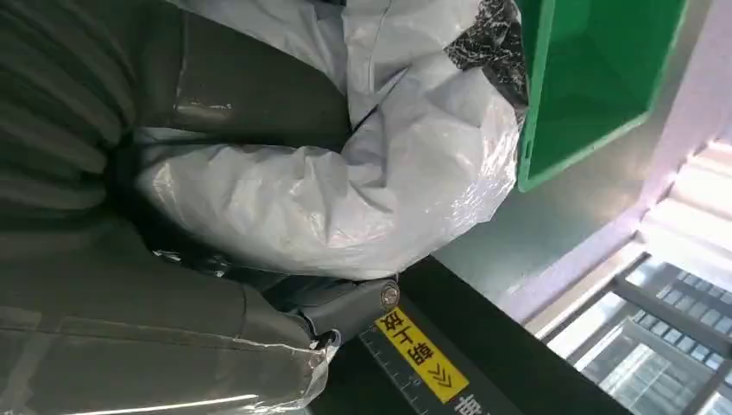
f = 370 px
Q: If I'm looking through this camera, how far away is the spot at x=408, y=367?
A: Estimated at 24.8 centimeters.
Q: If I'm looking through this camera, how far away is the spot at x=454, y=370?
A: Estimated at 24.2 centimeters.
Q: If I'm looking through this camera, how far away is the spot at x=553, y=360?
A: Estimated at 23.8 centimeters.
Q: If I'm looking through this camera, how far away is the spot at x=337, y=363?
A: Estimated at 25.8 centimeters.
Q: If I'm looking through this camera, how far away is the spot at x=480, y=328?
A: Estimated at 26.4 centimeters.
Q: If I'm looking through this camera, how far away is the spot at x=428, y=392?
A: Estimated at 23.3 centimeters.
